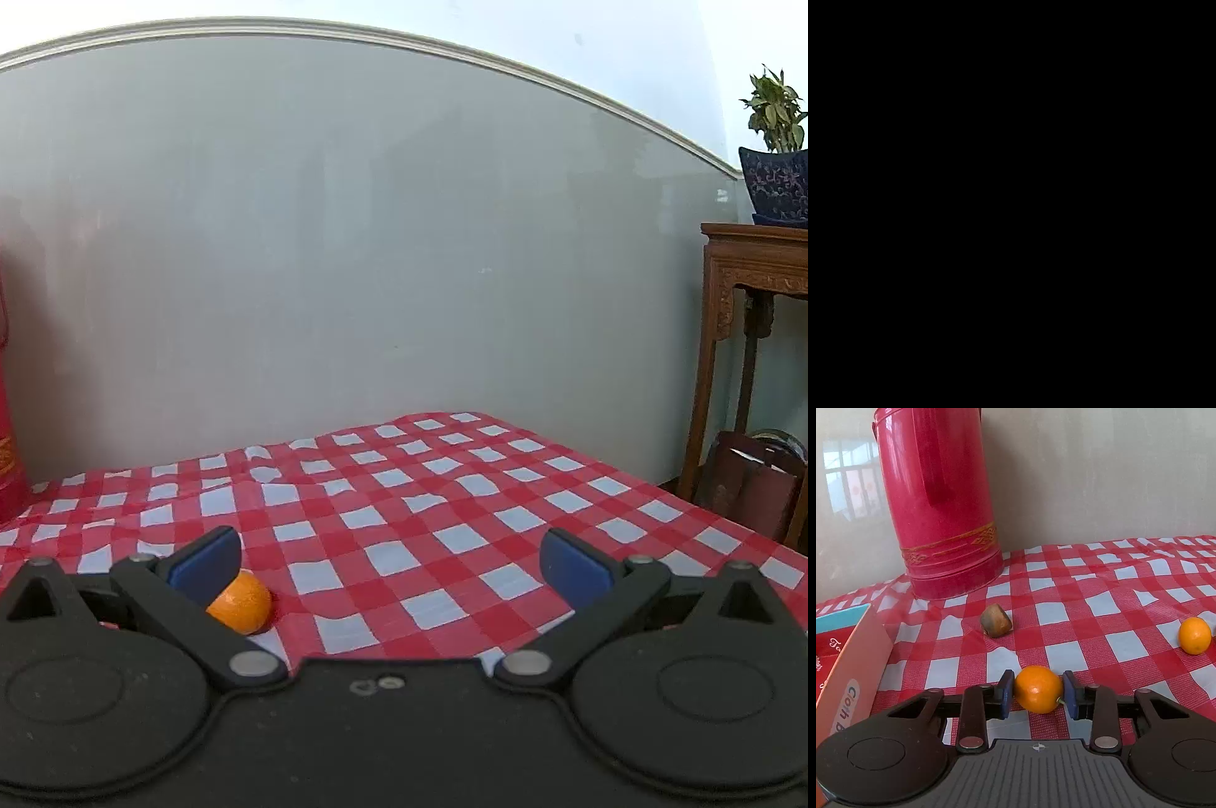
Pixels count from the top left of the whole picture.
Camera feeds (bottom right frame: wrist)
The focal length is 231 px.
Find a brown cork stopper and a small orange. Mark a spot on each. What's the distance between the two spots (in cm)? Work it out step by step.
Brown cork stopper: at (996, 620), depth ≈ 20.4 cm
Small orange: at (1038, 690), depth ≈ 12.8 cm
Gap across the image ≈ 5.5 cm
Depth gap = 20.4 − 12.8 = 7.6 cm
Straight-line distance = √(gap across the image² + depth gap²) = √(5.5² + 7.6²) = 9.4 cm
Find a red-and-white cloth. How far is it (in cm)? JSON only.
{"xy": [1101, 599], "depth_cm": 25.1}
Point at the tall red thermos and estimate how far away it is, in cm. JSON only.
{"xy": [941, 500], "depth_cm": 21.7}
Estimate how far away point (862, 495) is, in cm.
29.6
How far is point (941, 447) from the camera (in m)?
0.179
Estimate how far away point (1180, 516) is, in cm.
40.8
